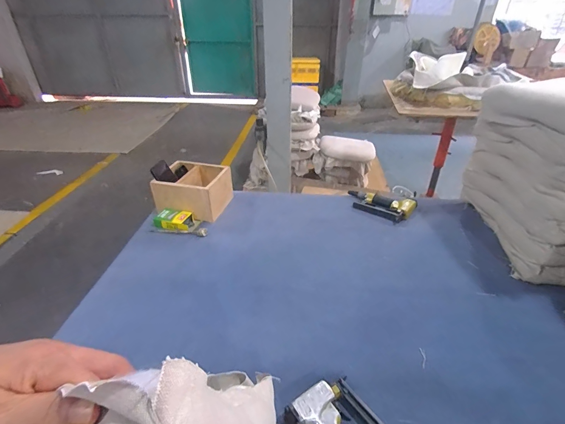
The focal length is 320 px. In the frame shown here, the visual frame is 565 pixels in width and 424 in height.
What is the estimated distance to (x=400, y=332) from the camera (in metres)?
0.727

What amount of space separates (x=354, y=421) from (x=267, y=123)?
1.399 m

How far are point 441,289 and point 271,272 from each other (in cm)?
45.3

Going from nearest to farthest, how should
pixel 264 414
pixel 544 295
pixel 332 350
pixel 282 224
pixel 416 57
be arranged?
1. pixel 264 414
2. pixel 332 350
3. pixel 544 295
4. pixel 282 224
5. pixel 416 57

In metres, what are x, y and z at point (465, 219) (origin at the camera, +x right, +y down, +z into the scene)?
(0.634, 0.027, 1.094)

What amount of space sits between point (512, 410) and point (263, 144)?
4.693 ft

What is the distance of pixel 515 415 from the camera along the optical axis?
1.874ft

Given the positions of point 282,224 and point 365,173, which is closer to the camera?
point 282,224

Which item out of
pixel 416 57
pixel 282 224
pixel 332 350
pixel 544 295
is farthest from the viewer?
pixel 416 57

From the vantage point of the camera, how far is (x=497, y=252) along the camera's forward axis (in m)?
0.945

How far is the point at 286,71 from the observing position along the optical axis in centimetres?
152.3

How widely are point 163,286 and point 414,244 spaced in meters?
0.750

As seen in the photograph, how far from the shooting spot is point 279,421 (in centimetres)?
57.4

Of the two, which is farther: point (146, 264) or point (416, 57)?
point (416, 57)

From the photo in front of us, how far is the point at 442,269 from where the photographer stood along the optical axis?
0.890 meters

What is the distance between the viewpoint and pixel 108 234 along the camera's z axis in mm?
2314

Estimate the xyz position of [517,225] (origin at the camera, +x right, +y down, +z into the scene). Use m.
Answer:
(0.653, 0.038, 0.879)

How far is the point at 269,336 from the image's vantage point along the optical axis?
2.369ft

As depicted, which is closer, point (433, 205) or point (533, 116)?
point (533, 116)

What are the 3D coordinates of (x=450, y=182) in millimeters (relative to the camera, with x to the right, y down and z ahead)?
(913, -159, 1724)

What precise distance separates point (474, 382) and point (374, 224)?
21.67 inches

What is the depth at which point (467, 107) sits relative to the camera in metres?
1.333

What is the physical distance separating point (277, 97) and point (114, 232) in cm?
157.2
